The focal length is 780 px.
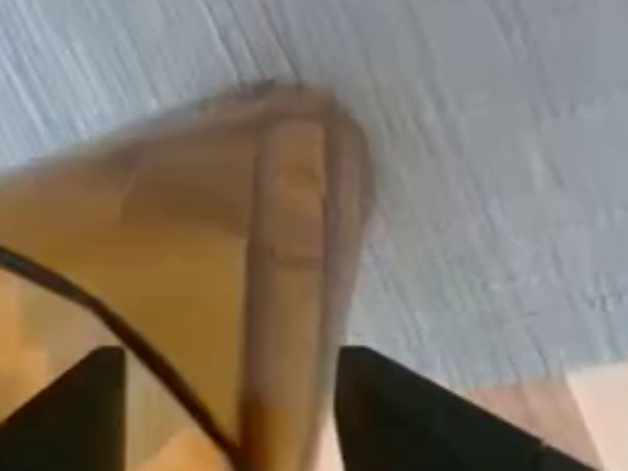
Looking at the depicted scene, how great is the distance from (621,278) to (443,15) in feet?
0.27

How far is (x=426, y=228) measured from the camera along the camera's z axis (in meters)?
0.23

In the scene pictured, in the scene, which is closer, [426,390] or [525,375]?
[426,390]

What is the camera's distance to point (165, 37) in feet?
0.75

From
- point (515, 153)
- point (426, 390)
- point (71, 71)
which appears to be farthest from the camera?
point (71, 71)

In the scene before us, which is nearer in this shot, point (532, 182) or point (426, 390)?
point (426, 390)

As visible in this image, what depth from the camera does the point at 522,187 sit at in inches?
8.67

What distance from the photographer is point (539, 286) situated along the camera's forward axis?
0.752 feet

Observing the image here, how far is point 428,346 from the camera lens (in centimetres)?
24.4

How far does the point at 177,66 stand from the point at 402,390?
162 mm

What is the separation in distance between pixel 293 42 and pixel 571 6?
0.07 m

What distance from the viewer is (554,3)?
0.20 m

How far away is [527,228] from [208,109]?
3.61 inches

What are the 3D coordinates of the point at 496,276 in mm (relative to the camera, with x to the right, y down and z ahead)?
(49, 12, 231)

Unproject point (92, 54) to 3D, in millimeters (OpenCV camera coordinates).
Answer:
(-69, -56, 235)

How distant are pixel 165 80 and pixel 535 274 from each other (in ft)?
0.39

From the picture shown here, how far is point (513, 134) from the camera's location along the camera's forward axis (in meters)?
0.22

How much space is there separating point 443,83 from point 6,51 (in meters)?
0.14

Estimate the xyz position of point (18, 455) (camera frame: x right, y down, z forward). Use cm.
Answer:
(-2.7, 2.0, 6.8)

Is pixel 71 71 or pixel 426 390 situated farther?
pixel 71 71

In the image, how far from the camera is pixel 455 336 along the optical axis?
9.47 inches

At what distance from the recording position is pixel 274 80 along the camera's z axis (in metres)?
0.23

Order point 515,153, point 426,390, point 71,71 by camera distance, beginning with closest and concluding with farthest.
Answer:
point 426,390 → point 515,153 → point 71,71
